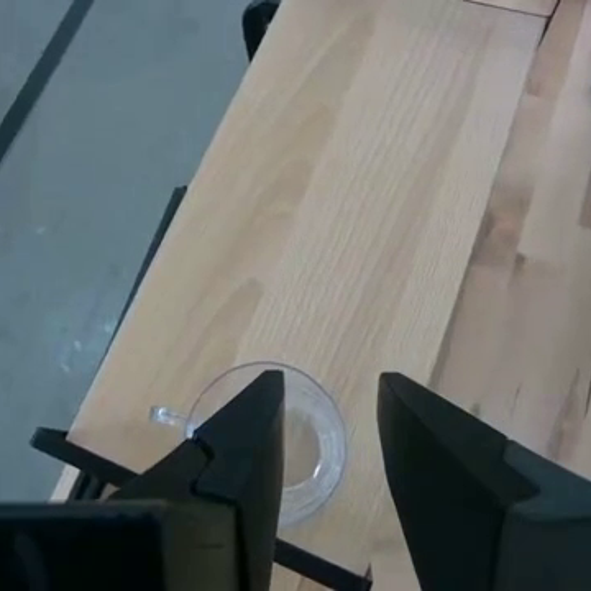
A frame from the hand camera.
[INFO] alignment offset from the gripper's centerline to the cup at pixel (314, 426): Right 0.3 in, down 4.7 in.
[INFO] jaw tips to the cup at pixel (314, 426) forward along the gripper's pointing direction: 6.7 in.
